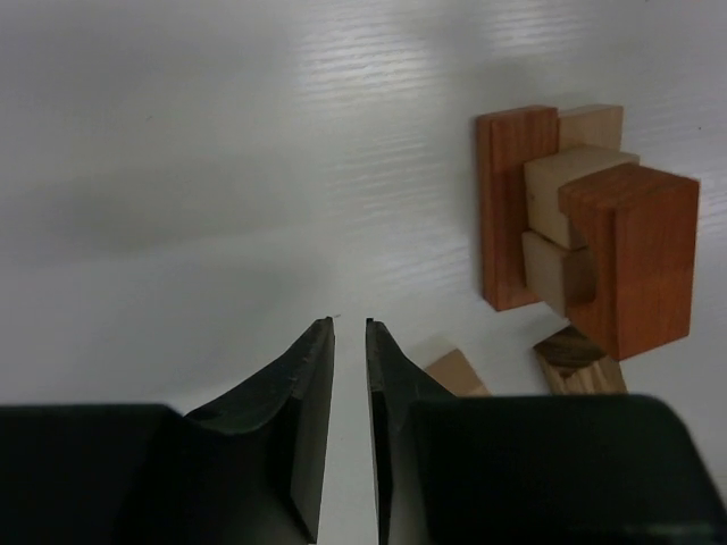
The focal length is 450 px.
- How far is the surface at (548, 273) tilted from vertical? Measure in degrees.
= 0
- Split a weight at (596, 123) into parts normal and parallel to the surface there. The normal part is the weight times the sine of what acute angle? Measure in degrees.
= 88
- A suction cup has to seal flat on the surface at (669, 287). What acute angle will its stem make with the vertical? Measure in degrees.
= 1
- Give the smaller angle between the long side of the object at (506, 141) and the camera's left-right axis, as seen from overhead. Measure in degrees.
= 82
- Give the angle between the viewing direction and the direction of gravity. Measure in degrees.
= 27
